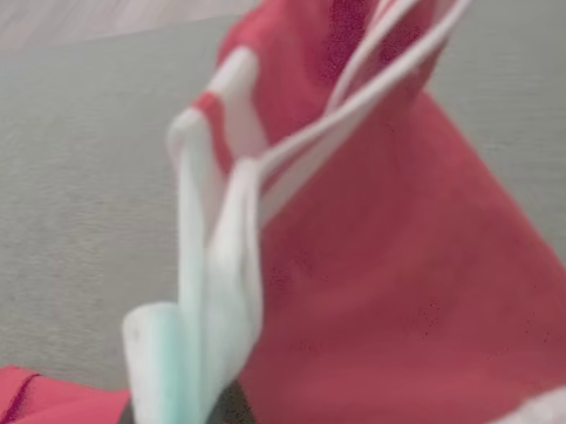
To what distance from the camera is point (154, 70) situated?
0.414 m

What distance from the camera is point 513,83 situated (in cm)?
28.9

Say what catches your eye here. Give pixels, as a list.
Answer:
- garment (401, 330)

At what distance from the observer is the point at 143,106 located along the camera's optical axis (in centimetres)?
38.1

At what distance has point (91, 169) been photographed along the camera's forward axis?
35.0 cm

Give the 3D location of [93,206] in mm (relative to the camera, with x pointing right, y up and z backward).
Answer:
(-107, 5, -323)

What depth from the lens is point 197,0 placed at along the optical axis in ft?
4.203

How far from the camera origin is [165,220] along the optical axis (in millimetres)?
294

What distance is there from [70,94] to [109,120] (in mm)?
73

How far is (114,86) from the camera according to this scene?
41.8 centimetres

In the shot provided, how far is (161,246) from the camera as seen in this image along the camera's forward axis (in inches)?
11.12

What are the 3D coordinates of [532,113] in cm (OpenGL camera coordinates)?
(10.1, 3.8, -27.2)

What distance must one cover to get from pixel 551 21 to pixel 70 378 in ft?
0.926

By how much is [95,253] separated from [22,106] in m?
0.214
